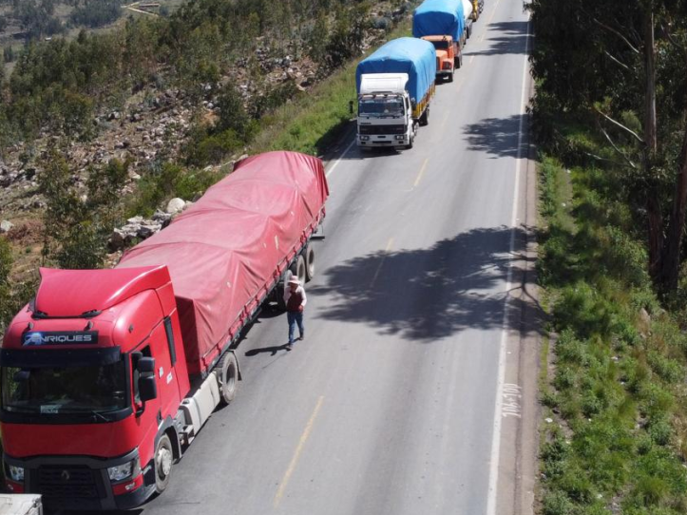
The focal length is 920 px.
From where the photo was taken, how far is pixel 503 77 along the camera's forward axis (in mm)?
48824

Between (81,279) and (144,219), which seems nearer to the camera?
(81,279)

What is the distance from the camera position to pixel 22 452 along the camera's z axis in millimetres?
13781

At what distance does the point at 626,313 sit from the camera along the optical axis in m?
22.8

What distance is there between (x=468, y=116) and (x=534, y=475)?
90.5 feet

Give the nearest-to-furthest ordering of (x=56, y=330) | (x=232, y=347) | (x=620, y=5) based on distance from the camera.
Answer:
(x=56, y=330) < (x=232, y=347) < (x=620, y=5)

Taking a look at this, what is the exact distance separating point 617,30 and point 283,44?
51.8m

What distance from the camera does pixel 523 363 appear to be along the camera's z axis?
2014 cm

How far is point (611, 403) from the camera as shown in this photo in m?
18.3

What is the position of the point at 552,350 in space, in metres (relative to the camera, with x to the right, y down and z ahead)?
(4.61, 2.04, 20.74)

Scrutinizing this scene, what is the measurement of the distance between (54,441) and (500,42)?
49904mm

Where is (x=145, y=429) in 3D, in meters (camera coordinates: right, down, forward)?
(-3.07, 2.67, 14.16)

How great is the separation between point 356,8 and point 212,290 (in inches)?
2108

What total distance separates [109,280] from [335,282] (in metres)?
10.7

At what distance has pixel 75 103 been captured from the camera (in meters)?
67.6

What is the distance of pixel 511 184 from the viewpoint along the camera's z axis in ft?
107

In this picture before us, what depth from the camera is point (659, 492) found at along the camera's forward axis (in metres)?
15.5

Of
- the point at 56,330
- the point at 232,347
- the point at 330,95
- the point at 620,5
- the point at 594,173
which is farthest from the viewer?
the point at 330,95

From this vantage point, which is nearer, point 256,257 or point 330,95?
point 256,257

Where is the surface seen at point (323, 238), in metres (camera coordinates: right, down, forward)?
(-0.61, -0.59, 27.74)

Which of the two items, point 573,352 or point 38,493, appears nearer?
point 38,493

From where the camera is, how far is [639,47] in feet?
96.0

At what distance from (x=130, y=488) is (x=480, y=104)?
33.0 meters
